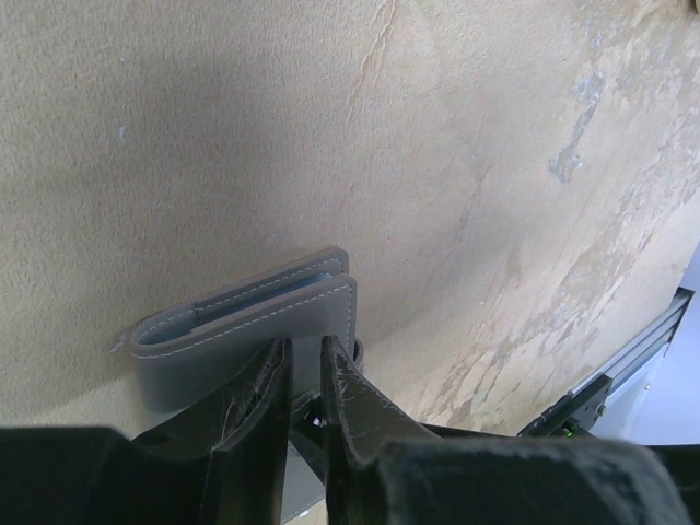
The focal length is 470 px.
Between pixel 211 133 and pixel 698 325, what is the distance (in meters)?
0.673

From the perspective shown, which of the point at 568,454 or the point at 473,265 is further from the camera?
the point at 473,265

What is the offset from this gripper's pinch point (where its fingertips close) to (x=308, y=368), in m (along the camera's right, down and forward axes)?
(0.000, 0.010, 0.014)

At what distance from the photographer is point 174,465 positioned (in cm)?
4.1

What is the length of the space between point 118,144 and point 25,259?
0.034 metres

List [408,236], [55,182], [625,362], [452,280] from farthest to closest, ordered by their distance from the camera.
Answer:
[625,362]
[452,280]
[408,236]
[55,182]

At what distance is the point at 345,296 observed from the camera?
0.518 feet

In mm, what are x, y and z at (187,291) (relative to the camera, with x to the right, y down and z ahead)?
(-48, 9, 138)

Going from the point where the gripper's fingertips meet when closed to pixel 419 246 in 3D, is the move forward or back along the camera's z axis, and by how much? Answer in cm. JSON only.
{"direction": "forward", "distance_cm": 5.5}

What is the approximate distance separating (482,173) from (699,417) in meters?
0.620

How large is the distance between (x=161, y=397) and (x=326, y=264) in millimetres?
69

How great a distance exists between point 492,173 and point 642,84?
136mm

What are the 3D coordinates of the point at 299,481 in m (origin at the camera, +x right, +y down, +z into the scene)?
(-0.020, 0.085, 0.180)

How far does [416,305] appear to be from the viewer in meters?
0.219

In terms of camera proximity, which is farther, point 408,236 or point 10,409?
point 408,236

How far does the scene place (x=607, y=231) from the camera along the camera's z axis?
33.7cm

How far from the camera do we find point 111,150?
0.108 meters

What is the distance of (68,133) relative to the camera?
0.101 metres

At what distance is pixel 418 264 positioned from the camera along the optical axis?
0.208 m

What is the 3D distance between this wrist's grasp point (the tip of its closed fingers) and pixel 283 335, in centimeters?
0.8

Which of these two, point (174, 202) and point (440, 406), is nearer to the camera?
point (174, 202)

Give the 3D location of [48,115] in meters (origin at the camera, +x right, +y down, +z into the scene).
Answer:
(-0.065, -0.032, 0.097)

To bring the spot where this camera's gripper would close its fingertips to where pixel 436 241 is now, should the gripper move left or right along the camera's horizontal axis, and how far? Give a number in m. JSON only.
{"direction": "right", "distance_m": 0.052}

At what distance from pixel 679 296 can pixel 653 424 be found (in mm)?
202

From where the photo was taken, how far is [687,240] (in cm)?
49.6

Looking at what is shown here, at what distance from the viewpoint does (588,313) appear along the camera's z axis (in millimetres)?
389

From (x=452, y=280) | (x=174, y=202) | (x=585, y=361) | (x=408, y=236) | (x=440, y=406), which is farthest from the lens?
(x=585, y=361)
